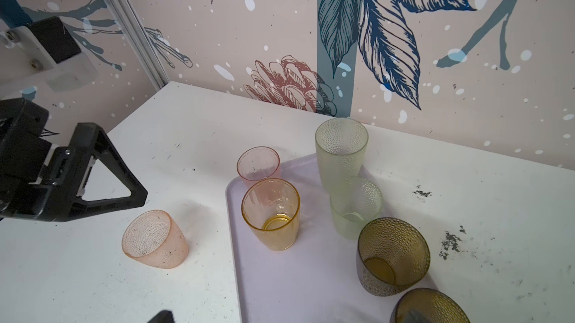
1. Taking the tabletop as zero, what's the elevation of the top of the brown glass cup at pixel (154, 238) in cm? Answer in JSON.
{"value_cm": 8.0}
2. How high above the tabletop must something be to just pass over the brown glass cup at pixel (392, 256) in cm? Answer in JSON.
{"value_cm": 9.9}
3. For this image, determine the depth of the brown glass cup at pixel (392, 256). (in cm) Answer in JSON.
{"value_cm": 32.8}
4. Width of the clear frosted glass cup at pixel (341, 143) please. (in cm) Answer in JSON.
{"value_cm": 6.9}
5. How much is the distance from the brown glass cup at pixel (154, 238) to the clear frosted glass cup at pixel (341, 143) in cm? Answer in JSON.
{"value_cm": 35.4}
